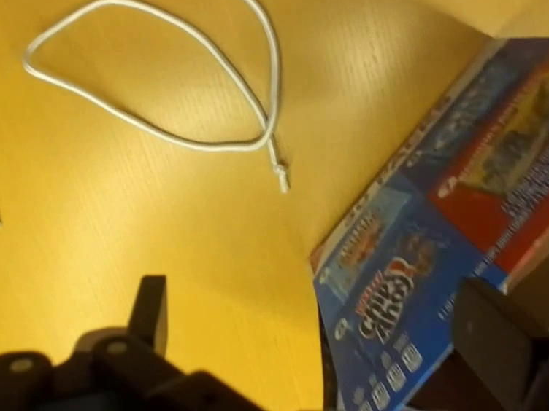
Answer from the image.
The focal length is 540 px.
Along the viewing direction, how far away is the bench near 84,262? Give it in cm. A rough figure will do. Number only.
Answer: 51
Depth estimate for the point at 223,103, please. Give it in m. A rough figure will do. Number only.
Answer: 0.46
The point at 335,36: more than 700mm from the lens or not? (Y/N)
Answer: N
